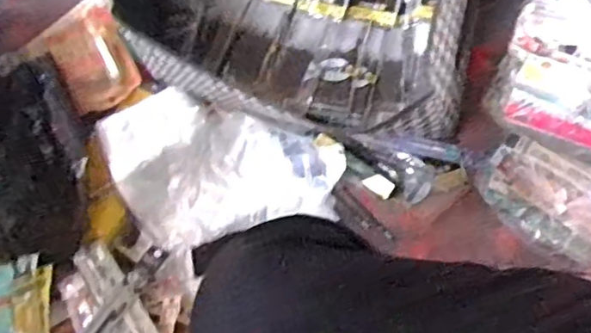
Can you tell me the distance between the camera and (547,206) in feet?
2.21

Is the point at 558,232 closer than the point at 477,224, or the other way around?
the point at 558,232

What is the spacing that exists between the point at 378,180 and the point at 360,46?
0.559 ft

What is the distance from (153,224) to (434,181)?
36.2 cm

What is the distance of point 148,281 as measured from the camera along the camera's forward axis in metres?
0.76

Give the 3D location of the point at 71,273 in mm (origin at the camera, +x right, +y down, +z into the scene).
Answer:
(-264, 126, 784)

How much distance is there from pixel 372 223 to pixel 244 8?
0.34m

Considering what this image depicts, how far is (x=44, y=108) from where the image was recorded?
0.84 metres

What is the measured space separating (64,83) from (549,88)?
24.84 inches

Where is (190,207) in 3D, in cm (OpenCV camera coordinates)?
(-13.1, 5.1, 81.4)

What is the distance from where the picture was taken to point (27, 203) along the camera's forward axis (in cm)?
80.0

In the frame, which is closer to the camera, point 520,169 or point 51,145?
point 520,169

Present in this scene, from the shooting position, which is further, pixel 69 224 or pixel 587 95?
pixel 69 224

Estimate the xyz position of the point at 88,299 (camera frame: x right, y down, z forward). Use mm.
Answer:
(-234, 151, 752)

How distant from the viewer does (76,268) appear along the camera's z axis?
0.79 m

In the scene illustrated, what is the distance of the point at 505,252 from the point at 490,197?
0.07 meters

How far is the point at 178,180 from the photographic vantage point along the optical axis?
81.5 cm

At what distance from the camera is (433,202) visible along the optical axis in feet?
2.46

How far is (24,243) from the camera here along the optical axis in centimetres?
79.2

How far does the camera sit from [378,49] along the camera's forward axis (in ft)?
2.44

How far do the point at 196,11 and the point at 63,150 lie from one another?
247 mm
